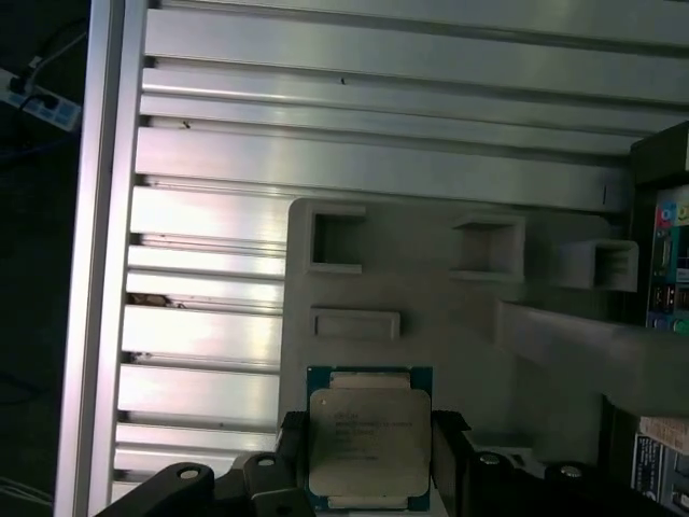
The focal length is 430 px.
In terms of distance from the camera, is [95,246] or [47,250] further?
[47,250]

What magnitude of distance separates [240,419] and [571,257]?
238 millimetres

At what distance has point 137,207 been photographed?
11.17 inches

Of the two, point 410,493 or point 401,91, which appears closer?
point 410,493

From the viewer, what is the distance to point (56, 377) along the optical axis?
1.094 m

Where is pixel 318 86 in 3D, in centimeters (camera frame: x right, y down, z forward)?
(-1.7, -12.0, 28.7)

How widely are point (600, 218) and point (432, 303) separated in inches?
5.06

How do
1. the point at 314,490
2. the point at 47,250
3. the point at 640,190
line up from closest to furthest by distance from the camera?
the point at 314,490, the point at 640,190, the point at 47,250

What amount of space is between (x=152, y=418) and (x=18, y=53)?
4.122ft

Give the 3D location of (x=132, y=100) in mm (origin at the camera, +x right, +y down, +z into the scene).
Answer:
(-141, -110, 284)

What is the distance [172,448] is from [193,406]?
0.107ft

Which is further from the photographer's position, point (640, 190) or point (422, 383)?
point (640, 190)

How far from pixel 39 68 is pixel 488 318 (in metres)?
1.318

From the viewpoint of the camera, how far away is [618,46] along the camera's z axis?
0.293 metres

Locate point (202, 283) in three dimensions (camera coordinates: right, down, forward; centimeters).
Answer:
(-9.4, 1.3, 28.6)

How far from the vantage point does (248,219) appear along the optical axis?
0.286 metres

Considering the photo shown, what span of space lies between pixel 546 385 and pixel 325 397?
201mm

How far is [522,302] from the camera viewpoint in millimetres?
284

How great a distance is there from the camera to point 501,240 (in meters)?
0.263

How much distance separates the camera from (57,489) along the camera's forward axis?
281 mm

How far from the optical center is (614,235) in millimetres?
291

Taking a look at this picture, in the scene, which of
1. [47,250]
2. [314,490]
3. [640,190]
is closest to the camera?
[314,490]

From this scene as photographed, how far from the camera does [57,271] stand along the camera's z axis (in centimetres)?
109.0
